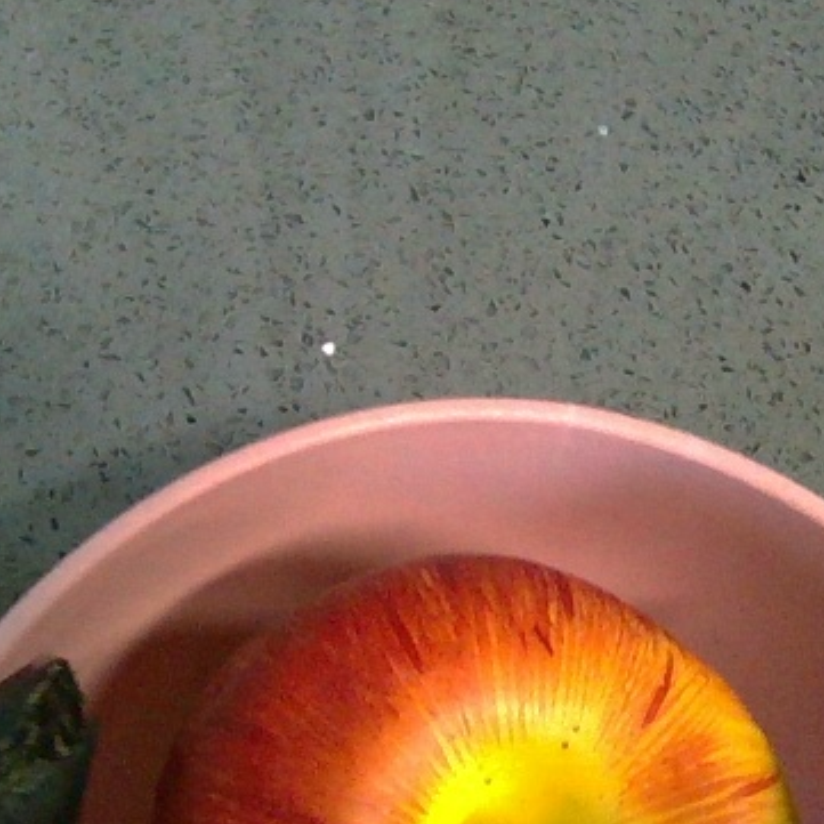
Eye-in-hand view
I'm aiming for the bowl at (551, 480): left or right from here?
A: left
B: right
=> B
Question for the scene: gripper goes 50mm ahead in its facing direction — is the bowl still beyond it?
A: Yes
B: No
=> B
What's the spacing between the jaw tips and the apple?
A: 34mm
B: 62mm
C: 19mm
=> C
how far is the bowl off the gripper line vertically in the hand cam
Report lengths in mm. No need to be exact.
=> 11mm up
